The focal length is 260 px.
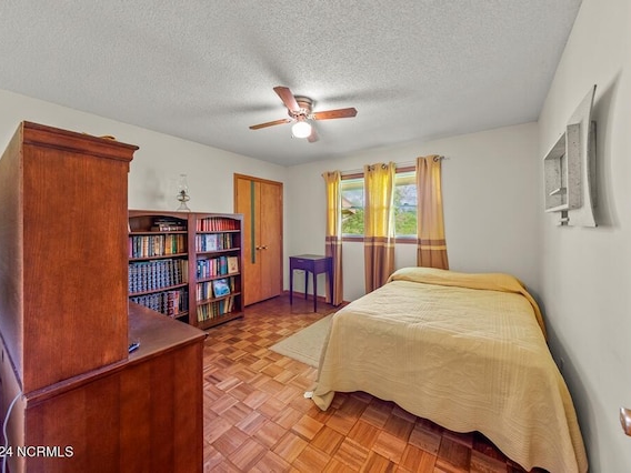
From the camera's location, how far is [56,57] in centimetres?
172

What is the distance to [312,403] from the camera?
1848 millimetres

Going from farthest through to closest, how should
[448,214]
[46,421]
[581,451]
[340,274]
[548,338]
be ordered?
[340,274]
[448,214]
[548,338]
[581,451]
[46,421]

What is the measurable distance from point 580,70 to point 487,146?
1709 millimetres

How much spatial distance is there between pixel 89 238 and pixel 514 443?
200cm

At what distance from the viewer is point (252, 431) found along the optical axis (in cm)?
161

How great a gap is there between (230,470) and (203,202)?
9.47 ft

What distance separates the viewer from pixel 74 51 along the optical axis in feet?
5.47

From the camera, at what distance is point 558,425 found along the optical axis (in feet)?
3.79

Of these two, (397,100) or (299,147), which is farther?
(299,147)

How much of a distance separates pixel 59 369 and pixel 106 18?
66.7 inches

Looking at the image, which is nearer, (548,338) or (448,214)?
(548,338)

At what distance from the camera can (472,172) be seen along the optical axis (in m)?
2.99

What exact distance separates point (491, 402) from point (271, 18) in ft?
7.62

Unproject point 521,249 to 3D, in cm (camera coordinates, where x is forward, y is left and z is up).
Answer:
(274, -223, -14)

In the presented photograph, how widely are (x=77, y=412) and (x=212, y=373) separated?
1555 mm

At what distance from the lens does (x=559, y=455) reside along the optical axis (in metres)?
1.14

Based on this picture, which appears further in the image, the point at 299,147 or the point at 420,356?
the point at 299,147

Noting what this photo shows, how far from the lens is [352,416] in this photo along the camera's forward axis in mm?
1710

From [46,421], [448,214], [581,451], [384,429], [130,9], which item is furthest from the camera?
[448,214]

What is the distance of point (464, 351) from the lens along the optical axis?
142 centimetres

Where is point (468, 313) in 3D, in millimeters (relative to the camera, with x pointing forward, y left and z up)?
(1846, -1110, -557)

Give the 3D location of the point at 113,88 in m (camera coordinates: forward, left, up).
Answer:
(2.09, 1.56, 1.16)
